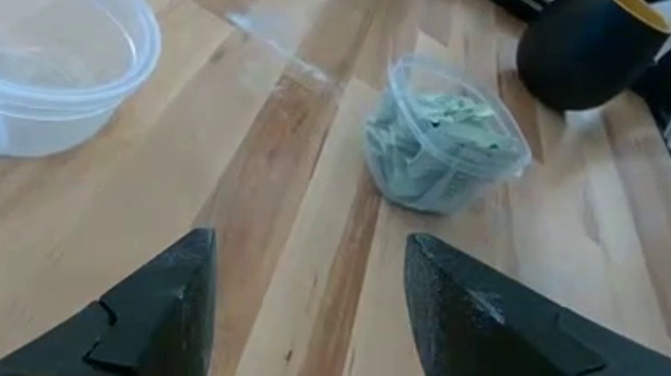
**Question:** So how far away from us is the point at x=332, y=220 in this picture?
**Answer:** Approx. 31.3 cm.

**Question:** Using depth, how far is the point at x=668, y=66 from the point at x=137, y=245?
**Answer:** Approx. 70.7 cm.

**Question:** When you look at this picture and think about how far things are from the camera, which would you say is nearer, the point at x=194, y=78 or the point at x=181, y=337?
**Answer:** The point at x=181, y=337.

